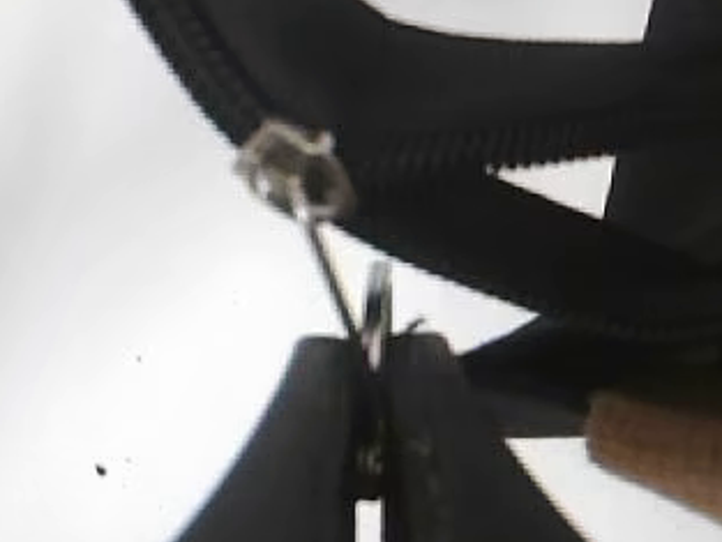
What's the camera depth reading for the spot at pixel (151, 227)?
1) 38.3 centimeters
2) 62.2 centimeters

1)

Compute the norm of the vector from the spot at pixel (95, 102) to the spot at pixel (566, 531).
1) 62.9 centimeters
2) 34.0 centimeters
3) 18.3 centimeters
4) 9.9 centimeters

2)

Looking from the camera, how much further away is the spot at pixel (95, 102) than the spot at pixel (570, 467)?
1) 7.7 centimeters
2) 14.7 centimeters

1)

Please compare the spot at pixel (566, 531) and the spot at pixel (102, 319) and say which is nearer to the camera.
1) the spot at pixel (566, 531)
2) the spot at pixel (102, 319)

1)

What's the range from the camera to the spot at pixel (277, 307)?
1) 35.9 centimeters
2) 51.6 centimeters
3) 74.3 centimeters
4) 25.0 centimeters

1)

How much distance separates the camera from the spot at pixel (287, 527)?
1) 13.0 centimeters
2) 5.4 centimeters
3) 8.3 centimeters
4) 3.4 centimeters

3)

